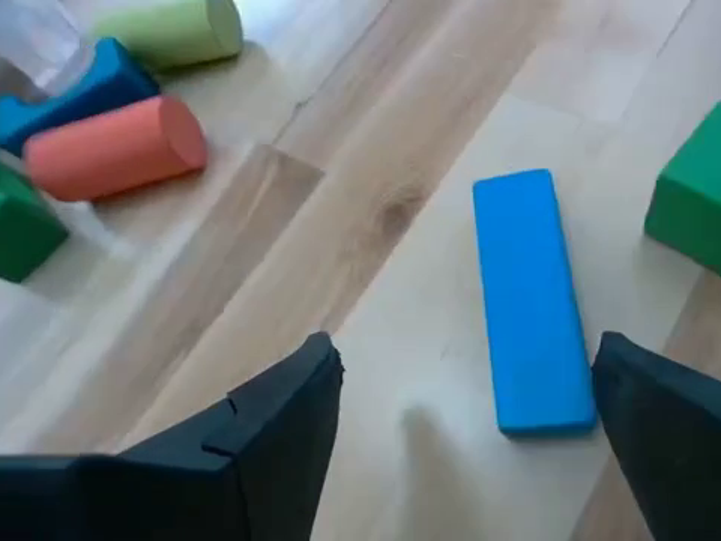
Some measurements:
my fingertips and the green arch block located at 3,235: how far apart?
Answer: Something like 19.8 cm.
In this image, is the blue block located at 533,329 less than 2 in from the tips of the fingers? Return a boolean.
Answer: True
